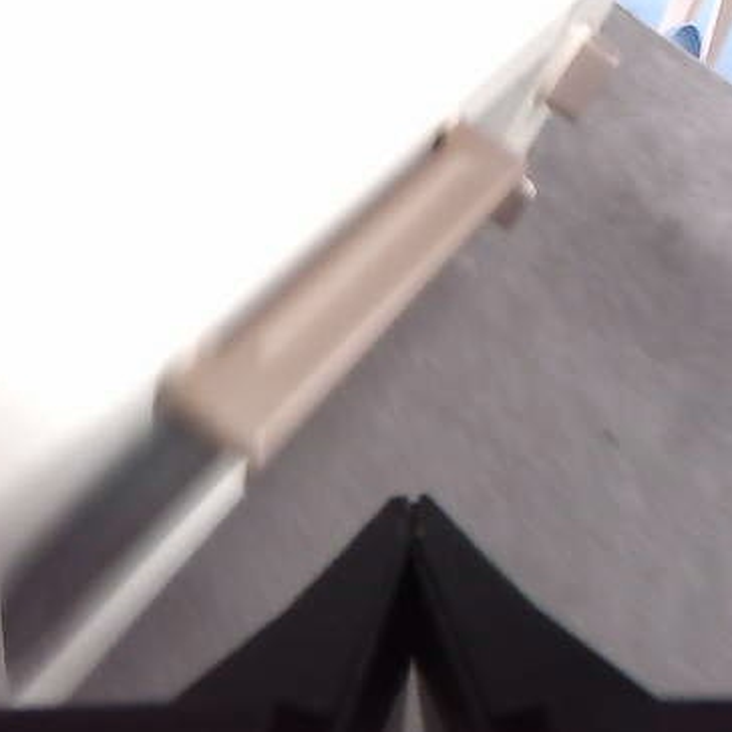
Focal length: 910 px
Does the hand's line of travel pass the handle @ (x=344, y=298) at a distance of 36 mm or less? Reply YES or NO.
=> YES.
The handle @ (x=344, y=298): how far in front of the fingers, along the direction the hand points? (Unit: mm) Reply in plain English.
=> The along-axis distance from the fingertips to the handle @ (x=344, y=298) works out to 113 mm.
